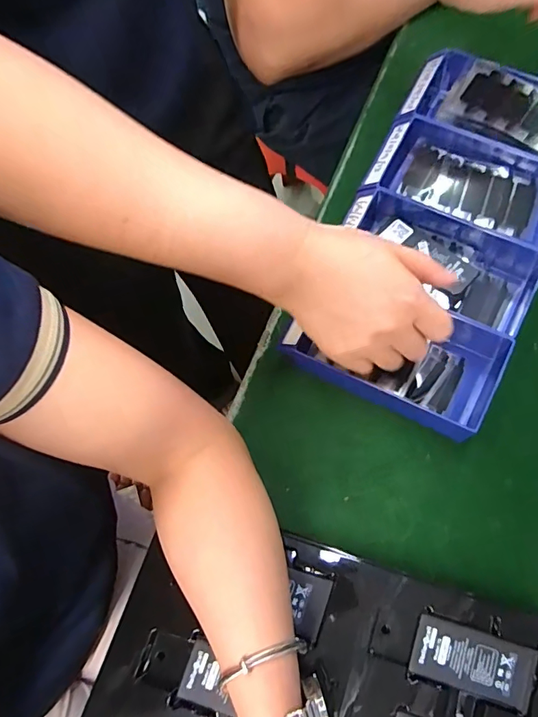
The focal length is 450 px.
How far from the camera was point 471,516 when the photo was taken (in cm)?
34.6

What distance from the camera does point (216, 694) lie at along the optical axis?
29.5 centimetres

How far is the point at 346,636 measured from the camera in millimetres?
304

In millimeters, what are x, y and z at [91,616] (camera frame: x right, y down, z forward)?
(-169, 254, 413)

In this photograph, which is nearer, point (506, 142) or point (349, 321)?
point (349, 321)

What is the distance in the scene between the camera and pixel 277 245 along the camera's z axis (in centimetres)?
29.6

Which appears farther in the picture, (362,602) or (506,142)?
(506,142)

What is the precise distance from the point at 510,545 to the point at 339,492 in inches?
5.78

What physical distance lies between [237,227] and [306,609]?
0.885 feet

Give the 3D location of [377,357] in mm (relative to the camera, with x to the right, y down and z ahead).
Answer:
(85, 4, 339)

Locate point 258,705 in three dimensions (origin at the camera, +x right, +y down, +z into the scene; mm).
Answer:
(-6, 212, 240)

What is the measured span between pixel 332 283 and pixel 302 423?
140mm

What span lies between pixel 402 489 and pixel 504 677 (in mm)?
155

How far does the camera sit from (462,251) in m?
0.420

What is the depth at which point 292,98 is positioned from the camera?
786mm

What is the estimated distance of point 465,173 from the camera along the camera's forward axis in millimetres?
448

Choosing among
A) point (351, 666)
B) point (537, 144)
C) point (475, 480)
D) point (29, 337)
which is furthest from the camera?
point (537, 144)

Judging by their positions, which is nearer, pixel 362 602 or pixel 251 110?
pixel 362 602

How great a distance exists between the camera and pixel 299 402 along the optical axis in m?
0.403

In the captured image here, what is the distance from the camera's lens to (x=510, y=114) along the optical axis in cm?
44.8

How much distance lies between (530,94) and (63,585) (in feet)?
2.013

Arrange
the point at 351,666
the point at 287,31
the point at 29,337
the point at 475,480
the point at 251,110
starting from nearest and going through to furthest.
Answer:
the point at 29,337
the point at 351,666
the point at 475,480
the point at 287,31
the point at 251,110

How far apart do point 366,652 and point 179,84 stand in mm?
494
